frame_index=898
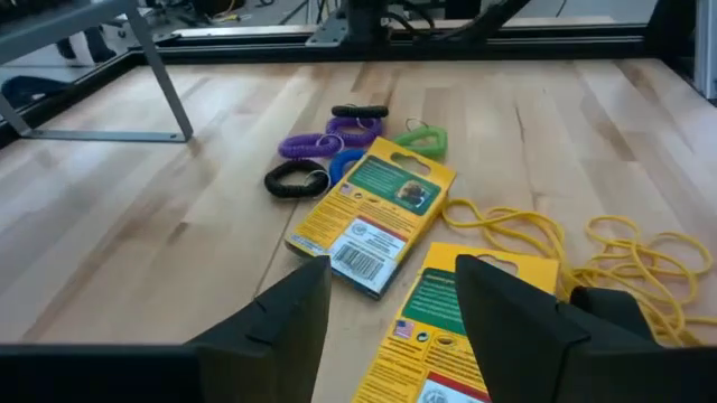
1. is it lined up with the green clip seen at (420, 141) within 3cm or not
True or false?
False
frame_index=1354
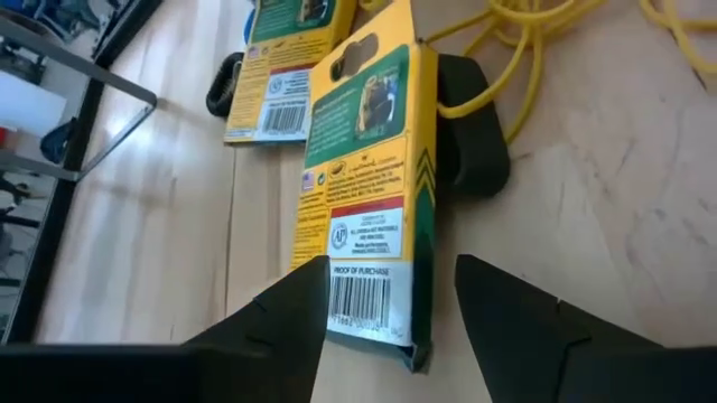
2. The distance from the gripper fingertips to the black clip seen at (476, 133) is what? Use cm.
4.9
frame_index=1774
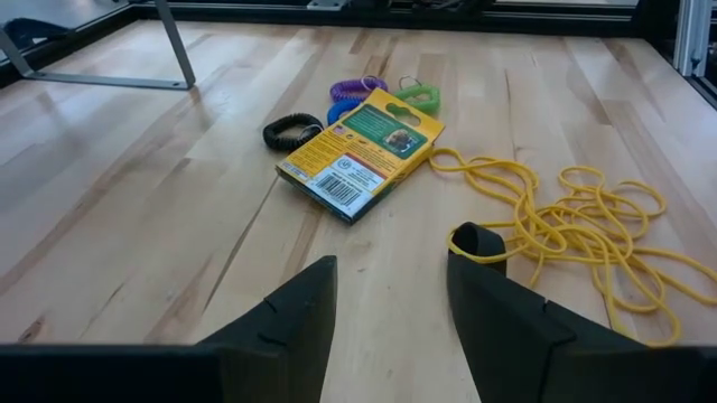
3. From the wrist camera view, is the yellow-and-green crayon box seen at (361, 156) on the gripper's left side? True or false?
True
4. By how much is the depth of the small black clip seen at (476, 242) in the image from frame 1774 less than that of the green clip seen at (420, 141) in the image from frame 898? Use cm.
13.4
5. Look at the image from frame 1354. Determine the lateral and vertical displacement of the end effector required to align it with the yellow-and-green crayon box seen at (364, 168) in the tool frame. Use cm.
0.9 to the left, 2.4 up
